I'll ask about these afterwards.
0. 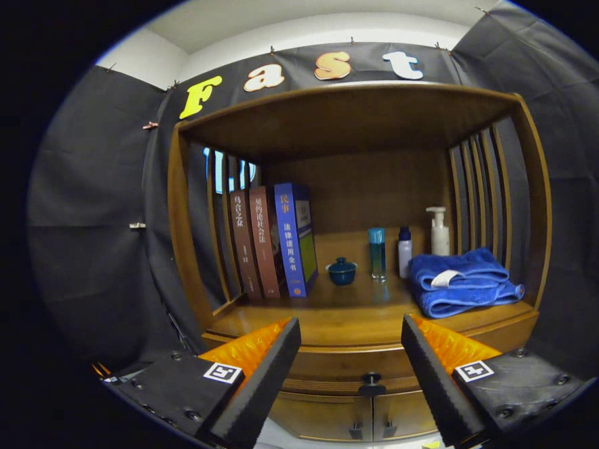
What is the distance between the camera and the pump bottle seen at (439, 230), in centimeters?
I'd estimate 49.3 centimeters.
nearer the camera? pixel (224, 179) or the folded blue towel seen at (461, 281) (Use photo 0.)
The folded blue towel seen at (461, 281), by the look of it.
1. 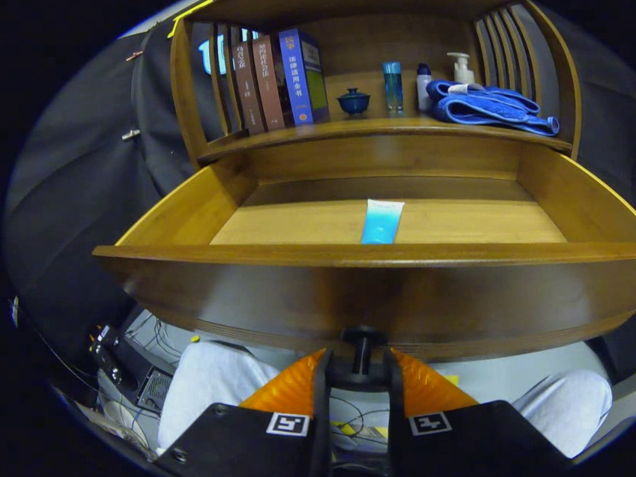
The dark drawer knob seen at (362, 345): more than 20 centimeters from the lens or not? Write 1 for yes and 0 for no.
0
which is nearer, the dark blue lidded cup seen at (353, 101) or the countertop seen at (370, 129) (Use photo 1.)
The closer one is the countertop.
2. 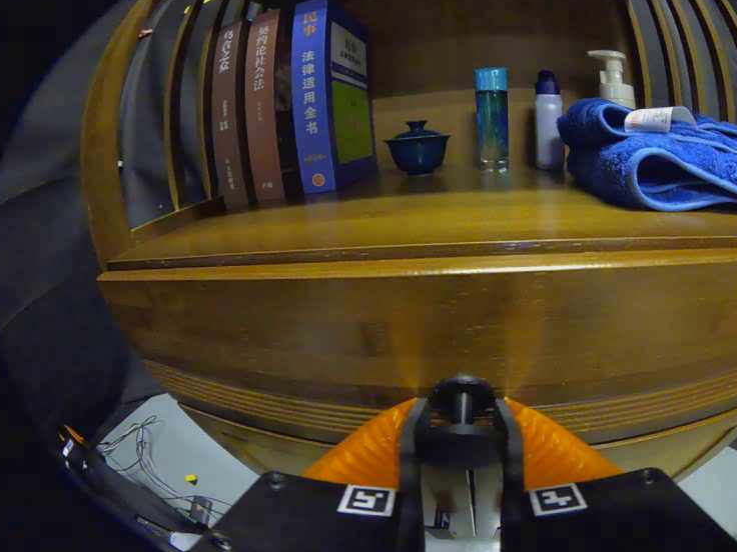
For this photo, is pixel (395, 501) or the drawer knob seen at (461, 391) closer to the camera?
Pretty sure it's pixel (395, 501).
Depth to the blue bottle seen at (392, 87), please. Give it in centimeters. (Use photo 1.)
43.1 centimeters or so.
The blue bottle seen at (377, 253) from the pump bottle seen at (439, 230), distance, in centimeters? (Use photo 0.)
Around 18.0 centimeters.
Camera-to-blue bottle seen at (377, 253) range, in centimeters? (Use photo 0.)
I'd estimate 53.1 centimeters.
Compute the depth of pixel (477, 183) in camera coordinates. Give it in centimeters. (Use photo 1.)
About 33.5 centimeters from the camera.
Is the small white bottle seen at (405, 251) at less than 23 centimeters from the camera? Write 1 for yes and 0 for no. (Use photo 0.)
0
